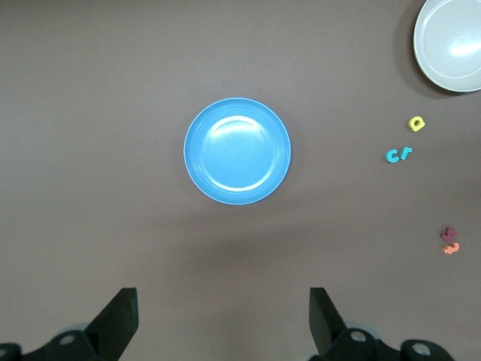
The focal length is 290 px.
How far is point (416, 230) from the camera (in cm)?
58.7
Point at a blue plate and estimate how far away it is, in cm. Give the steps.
Position in the image: (237, 144)
Opposite edges: (184, 151), (290, 151)
Size in pixels = 290 − 184 = 106 px
Real size ≈ 19.7 cm
Distance from the camera = focal length × real size / size in pixels = 290 × 19.7 / 106 = 53.9 cm
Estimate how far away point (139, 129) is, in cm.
55.4
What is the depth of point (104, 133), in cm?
55.5
